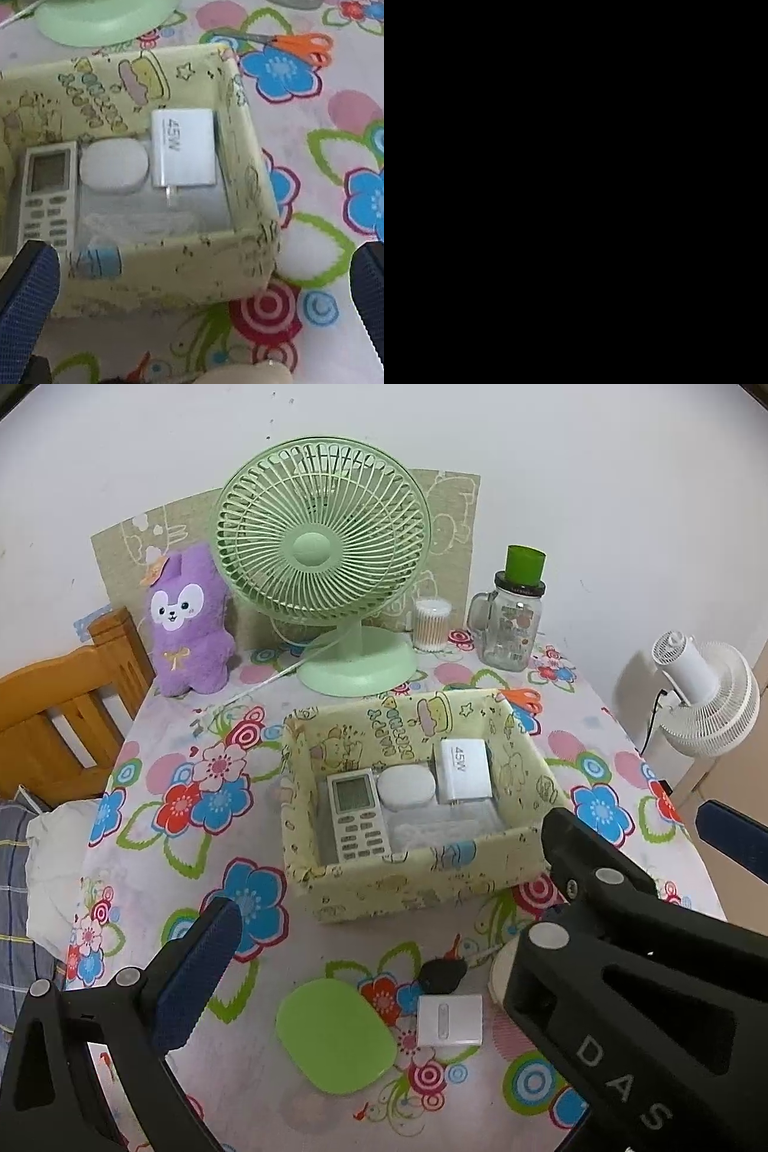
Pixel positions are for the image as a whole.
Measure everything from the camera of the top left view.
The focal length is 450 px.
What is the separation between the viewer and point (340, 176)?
35.9 cm

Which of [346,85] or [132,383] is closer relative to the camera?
[132,383]

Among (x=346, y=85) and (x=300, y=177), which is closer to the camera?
(x=300, y=177)

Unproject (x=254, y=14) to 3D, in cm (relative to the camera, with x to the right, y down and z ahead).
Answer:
(7.0, -19.8, 47.8)

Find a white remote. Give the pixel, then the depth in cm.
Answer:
[50,192], 33.0 cm

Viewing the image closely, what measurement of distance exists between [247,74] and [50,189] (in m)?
0.217

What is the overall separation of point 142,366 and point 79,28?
34.9 centimetres

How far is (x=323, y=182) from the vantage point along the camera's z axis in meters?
0.357

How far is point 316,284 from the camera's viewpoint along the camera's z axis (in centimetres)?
31.1

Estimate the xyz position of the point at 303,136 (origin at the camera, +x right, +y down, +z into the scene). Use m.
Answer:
(0.097, -0.047, 0.382)

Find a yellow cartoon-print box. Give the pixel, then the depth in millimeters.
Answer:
(104,284), 243 millimeters

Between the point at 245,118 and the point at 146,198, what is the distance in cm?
11.1

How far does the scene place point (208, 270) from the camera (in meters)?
0.246

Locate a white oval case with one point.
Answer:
(115,167)

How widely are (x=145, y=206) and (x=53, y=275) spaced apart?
0.735ft

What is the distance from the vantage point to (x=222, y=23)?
1.539 ft

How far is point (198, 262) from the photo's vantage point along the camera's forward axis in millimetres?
234

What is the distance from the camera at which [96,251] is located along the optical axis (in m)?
0.224

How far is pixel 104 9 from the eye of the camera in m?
0.461

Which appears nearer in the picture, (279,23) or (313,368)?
(313,368)
